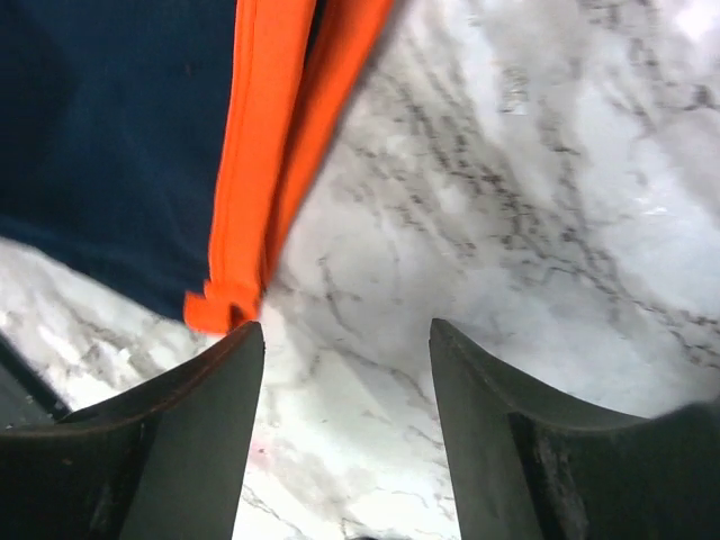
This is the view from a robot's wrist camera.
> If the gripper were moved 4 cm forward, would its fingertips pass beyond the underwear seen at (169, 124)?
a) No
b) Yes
a
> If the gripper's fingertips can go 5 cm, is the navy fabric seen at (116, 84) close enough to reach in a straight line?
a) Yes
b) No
b
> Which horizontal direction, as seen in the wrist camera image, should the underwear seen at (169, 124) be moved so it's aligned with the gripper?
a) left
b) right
b
